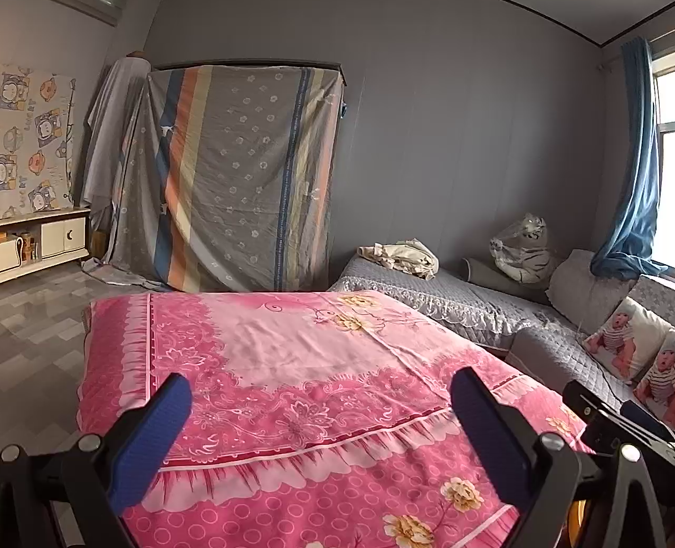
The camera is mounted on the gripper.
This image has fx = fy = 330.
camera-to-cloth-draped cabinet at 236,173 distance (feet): 6.4
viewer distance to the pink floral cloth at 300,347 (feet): 1.8
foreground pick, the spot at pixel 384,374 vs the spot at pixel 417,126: spot at pixel 384,374
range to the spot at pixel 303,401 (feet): 1.3
